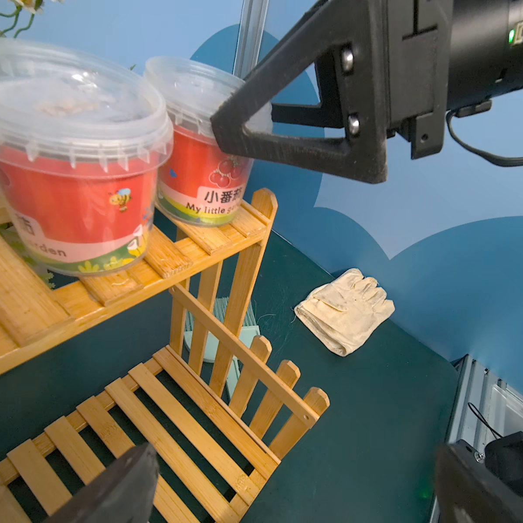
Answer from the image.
Quick one: in the hand's frame, is the container at (66, 122) up or down from the tool line, and how far?
=> 8.9 centimeters up.
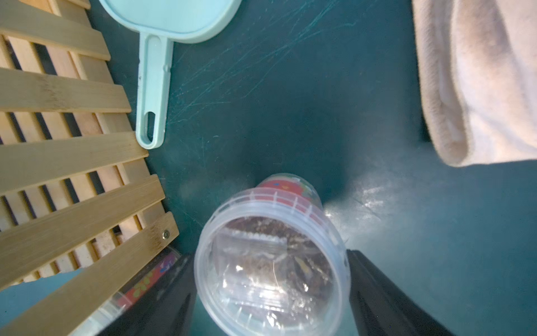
Quick one: in the hand's frame, is the beige cloth bag at (476, 37) up or down from the tool line, and how far?
=> 9.6 centimeters up.
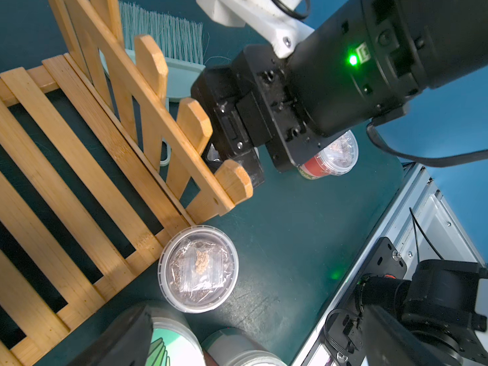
Quick one: in the hand's frame, is the slatted rack at (72, 72) up or down from the tool line, and how far?
=> 8.2 centimeters up.
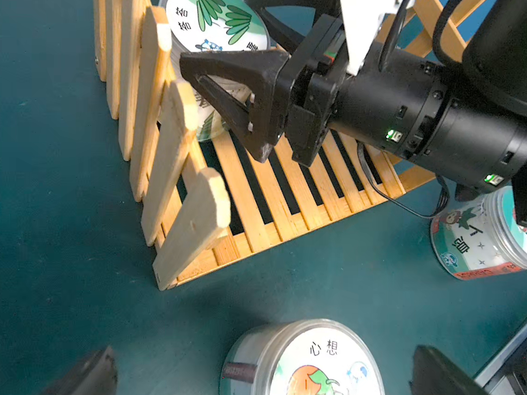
Quick one: in the hand's frame, is the container at (301, 378) up or down from the tool line, and how far?
=> 8.7 centimeters down.
